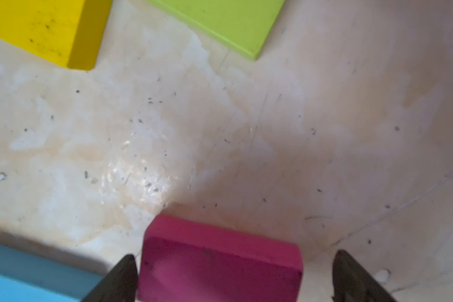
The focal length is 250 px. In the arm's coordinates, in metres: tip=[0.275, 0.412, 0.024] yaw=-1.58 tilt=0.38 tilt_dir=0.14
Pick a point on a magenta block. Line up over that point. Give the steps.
Magenta block: at (221, 282)
Going straight down, the gripper lands at: (231, 272)
Error right in the image ≈ -0.003 m
Error up in the image ≈ -0.003 m
Image right, in the arm's axes = (cos(yaw), sin(yaw)) = (cos(-1.58), sin(-1.58)) = (-0.009, -1.000)
Image up, in the arm's axes = (-sin(yaw), cos(yaw)) = (1.000, -0.009)
Move = error right · image right + error up · image up = -0.003 · (-0.009, -1.000) + (-0.003) · (1.000, -0.009) = (-0.003, 0.003) m
Target = tip + move = (0.275, 0.412) + (-0.003, 0.003) = (0.272, 0.415) m
Length of the move = √((-0.003)² + 0.003²) = 0.004 m
Lined up already (within 0.02 m)? 0.004 < 0.02, so yes
